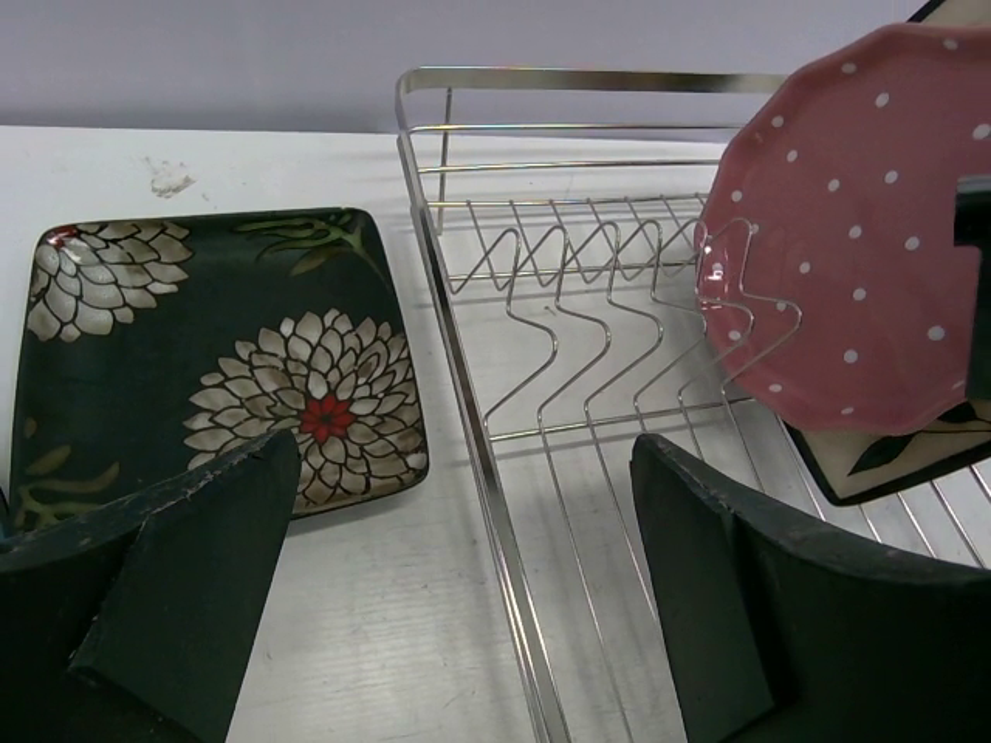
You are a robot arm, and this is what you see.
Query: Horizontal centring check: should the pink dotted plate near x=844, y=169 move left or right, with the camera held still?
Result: left
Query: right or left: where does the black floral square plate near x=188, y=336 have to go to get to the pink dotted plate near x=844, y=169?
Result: right
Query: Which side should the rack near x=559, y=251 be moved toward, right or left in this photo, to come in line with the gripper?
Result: left
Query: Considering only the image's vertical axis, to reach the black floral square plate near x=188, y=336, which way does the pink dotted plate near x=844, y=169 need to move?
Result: down
